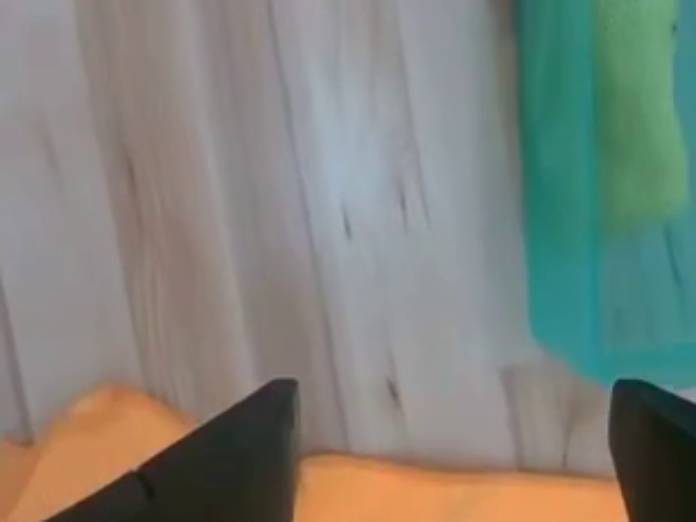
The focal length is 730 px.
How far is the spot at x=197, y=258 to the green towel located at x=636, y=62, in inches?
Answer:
~7.6 in
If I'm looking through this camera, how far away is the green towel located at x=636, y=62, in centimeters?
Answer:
~28.9 cm
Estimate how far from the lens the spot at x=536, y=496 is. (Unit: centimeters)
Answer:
~33.9 cm
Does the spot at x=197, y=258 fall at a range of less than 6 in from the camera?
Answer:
no
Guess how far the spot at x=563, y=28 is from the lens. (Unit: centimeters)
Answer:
~29.8 cm
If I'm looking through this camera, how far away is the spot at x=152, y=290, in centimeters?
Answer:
~30.0 cm
